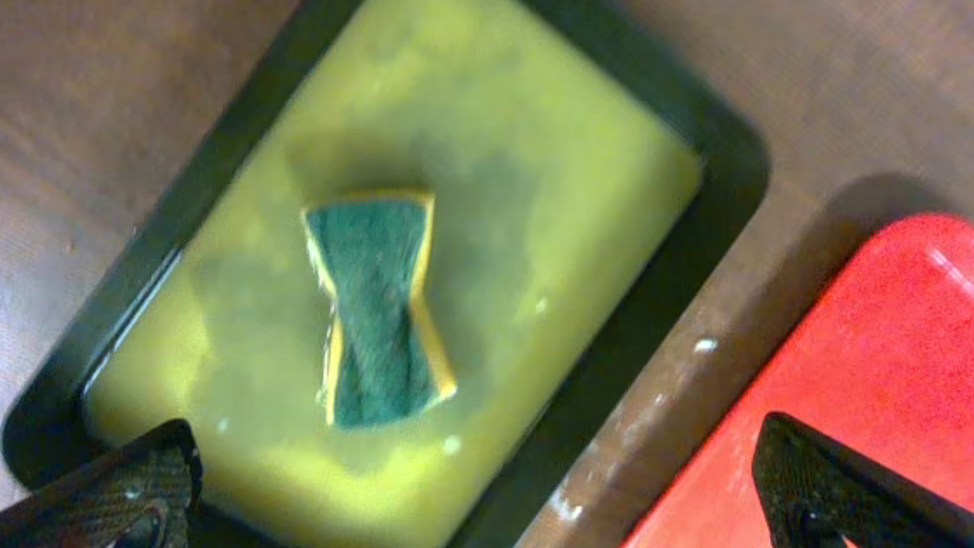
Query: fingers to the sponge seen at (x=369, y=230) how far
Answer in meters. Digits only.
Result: 0.136
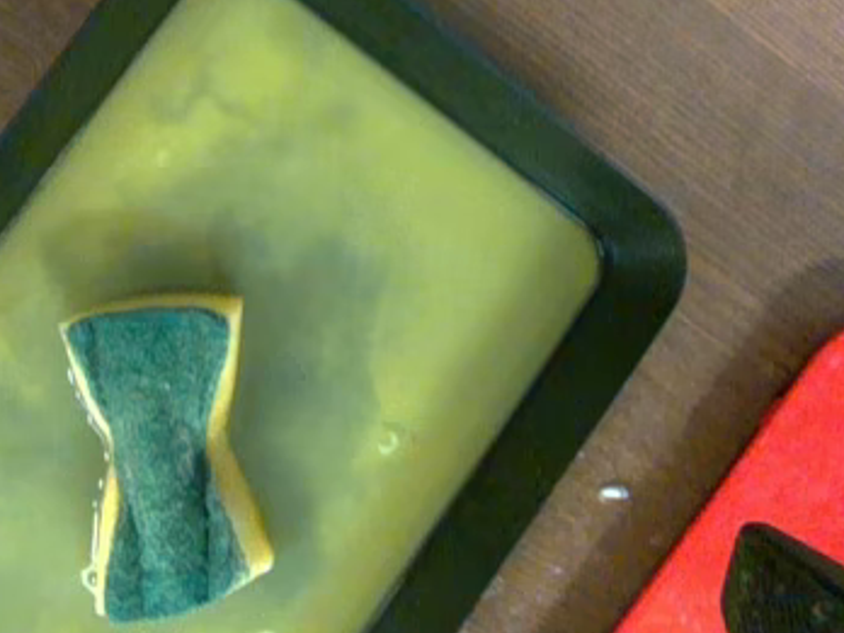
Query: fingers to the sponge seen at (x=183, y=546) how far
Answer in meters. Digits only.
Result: 0.149
